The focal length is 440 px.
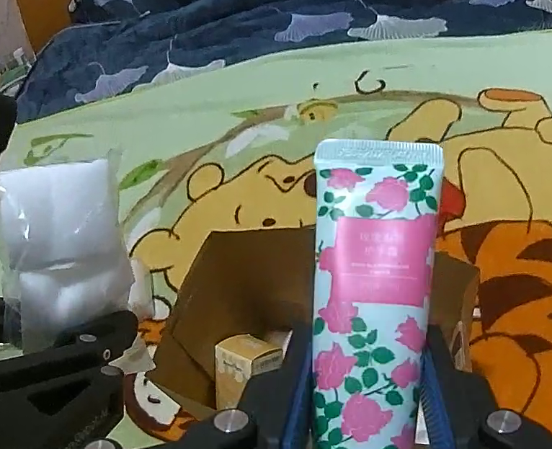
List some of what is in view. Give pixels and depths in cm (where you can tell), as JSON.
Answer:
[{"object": "small yellow carton", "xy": [248, 362]}, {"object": "box", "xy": [230, 283], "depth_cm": 41.0}, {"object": "floral hand cream tube", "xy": [375, 283], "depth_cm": 10.6}]

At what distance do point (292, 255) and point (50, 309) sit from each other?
0.803ft

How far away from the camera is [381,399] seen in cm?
10.0

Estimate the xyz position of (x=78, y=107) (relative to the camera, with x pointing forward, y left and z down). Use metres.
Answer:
(1.035, 0.517, -0.289)

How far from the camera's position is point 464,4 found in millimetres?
1065

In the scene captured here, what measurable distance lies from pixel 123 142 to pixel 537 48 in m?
0.93

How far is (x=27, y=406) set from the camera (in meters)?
0.10

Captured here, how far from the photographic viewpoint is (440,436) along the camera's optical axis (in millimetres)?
79

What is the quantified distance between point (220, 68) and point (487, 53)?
599mm

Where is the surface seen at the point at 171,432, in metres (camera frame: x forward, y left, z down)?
(0.438, 0.122, 0.223)

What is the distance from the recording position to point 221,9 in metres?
1.24

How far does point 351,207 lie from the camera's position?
0.11 metres

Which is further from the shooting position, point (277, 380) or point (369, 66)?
point (369, 66)

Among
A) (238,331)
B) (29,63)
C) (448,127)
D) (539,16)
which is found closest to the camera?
(238,331)

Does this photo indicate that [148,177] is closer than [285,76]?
Yes

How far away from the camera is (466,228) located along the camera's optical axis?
527 mm

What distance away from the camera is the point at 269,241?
0.38 metres

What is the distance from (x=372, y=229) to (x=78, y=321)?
0.14 meters
